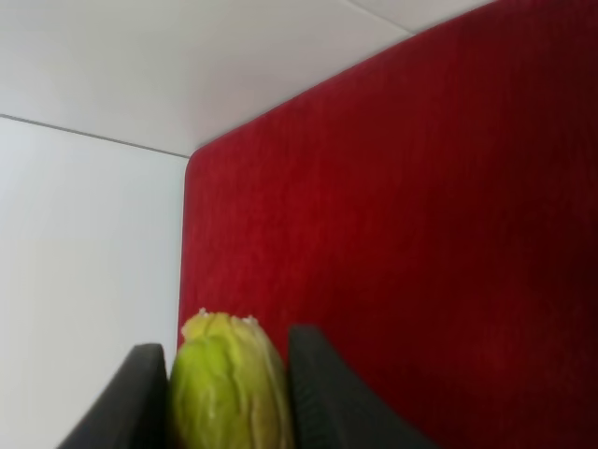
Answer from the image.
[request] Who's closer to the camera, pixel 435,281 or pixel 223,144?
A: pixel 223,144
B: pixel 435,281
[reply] B
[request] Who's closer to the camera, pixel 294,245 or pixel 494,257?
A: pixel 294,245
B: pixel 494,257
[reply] B
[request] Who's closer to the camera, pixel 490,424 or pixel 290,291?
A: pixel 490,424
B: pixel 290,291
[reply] A
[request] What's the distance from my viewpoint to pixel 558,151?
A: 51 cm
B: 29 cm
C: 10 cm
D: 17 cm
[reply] B
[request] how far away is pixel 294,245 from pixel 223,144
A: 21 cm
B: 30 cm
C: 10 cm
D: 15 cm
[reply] D
